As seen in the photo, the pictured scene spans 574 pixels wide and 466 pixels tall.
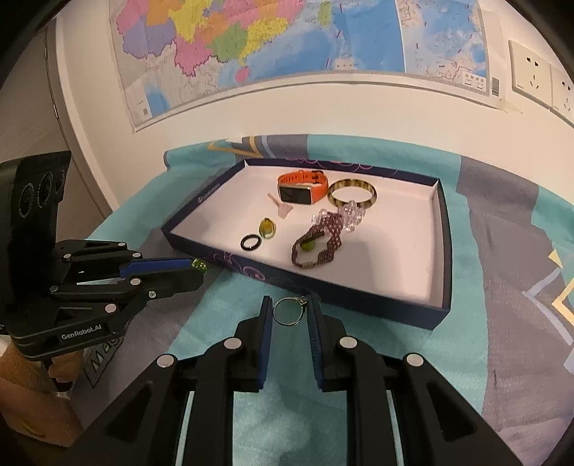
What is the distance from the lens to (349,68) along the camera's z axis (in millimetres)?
237

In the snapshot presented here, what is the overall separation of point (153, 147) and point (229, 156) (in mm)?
363

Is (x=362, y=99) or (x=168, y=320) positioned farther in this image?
(x=362, y=99)

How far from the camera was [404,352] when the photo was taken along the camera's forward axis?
5.07 inches

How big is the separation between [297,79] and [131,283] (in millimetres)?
362

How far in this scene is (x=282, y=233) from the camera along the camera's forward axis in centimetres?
23.8

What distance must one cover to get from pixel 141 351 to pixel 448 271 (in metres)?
0.274

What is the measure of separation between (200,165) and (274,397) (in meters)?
0.509

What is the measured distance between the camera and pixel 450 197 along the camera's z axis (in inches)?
8.98

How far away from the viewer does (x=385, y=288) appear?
169 millimetres

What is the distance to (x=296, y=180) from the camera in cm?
30.2

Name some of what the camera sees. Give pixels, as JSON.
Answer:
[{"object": "silver ring", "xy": [287, 311]}, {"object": "map", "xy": [287, 47]}]

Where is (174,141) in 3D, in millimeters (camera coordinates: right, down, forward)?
(-314, -298, 503)

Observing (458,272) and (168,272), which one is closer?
(168,272)

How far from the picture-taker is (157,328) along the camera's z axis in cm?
17.6

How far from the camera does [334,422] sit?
0.346ft

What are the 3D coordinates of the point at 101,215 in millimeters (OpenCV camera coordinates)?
(-1198, -210, 1029)

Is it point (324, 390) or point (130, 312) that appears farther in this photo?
point (130, 312)
